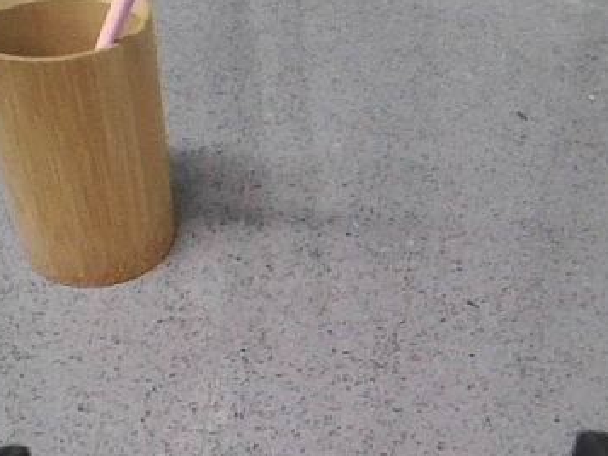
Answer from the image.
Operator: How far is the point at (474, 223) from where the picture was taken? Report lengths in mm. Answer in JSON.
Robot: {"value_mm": 464}
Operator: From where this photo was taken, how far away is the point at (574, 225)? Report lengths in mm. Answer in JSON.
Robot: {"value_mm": 464}
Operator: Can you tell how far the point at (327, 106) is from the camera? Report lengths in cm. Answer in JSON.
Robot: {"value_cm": 54.7}
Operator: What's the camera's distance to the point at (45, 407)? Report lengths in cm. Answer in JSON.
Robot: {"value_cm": 36.4}
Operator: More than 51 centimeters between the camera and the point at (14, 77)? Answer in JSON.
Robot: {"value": false}
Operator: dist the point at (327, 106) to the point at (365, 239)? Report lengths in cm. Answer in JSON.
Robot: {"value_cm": 12.8}
